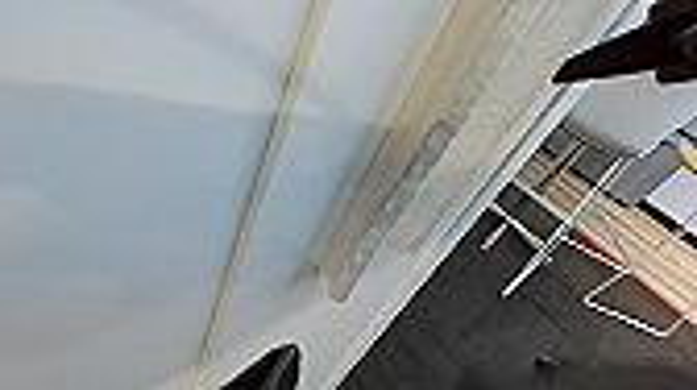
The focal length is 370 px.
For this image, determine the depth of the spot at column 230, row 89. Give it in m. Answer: 0.110
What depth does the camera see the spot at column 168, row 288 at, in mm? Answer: 162
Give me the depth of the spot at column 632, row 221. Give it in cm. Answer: 293.0
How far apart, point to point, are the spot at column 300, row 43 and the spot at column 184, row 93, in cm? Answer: 3.9
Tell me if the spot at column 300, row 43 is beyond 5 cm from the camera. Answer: yes
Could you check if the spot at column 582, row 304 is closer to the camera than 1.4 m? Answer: no
